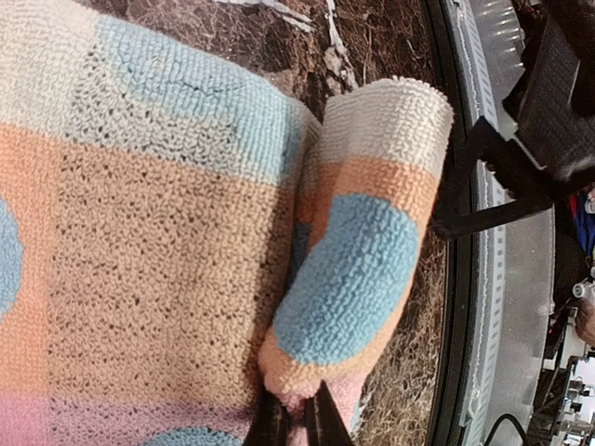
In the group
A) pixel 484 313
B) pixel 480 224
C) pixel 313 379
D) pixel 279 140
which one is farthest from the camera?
pixel 484 313

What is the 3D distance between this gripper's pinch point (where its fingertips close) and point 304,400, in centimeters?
2.1

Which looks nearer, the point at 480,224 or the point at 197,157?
the point at 197,157

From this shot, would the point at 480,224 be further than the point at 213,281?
Yes

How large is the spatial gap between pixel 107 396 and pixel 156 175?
2.38 inches

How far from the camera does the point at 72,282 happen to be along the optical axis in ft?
0.209

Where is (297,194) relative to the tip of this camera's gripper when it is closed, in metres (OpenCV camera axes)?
(0.000, -0.063, 0.007)

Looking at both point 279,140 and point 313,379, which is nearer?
point 313,379

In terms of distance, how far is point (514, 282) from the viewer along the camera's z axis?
0.912 feet

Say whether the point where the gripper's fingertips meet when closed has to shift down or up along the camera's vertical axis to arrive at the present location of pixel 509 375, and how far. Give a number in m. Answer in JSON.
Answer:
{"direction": "down", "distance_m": 0.128}

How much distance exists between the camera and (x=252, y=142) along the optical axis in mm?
90

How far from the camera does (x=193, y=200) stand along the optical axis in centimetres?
8.2

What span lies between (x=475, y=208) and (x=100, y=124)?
9.40 inches

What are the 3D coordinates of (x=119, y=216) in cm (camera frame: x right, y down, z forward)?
(-4.2, -0.2, 7.1)

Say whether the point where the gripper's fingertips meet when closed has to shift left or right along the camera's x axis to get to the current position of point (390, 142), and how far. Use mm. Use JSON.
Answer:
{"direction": "right", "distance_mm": 22}

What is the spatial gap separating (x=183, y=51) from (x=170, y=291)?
66mm

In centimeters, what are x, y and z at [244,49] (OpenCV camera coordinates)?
(-1.7, -6.4, 10.4)

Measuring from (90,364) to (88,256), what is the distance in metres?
0.028

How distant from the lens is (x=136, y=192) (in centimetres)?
7.3

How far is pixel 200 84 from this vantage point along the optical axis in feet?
0.268

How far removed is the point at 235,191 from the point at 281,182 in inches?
0.58

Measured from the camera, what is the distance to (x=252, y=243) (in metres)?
0.090

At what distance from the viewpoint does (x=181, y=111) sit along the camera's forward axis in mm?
79

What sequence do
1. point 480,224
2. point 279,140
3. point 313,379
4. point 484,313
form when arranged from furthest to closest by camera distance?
point 484,313, point 480,224, point 279,140, point 313,379

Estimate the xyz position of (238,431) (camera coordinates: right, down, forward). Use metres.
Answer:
(-0.016, 0.064, 0.084)

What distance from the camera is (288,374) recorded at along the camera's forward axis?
0.073 metres

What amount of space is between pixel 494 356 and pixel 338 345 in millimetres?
269
